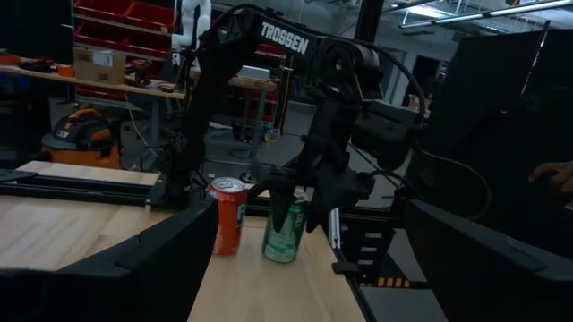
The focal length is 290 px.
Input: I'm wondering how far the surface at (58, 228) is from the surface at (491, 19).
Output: ~6.3 meters.
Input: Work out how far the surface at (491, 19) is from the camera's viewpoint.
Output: ~4.8 meters.
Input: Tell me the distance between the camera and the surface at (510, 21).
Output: ~4.7 meters.
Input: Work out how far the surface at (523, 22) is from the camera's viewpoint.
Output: ~4.7 meters.
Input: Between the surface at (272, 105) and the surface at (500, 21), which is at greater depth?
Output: The surface at (500, 21).
